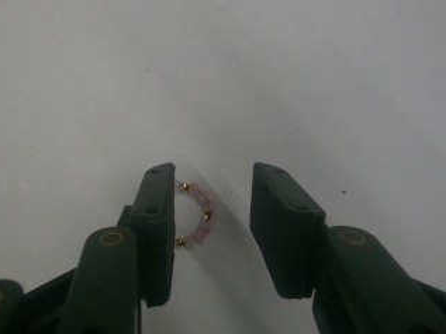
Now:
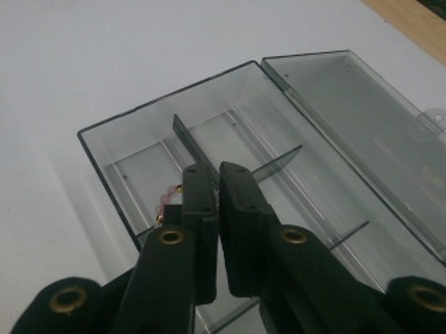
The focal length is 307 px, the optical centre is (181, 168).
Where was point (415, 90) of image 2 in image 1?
out of view
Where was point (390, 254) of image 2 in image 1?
out of view
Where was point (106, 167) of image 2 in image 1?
out of view
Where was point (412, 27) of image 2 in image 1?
out of view
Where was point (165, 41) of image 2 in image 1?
out of view
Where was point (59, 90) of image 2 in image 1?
out of view
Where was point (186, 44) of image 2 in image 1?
out of view
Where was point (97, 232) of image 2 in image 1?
out of view
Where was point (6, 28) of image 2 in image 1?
out of view
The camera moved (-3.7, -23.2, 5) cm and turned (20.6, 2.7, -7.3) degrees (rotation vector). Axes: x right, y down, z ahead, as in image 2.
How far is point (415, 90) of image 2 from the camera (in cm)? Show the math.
Same point in image 1: out of view, so can't triangulate
Depth by eye ≈ 26.8 cm
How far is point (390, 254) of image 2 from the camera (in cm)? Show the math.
Same point in image 1: out of view, so can't triangulate
Depth by eye ≈ 17.2 cm
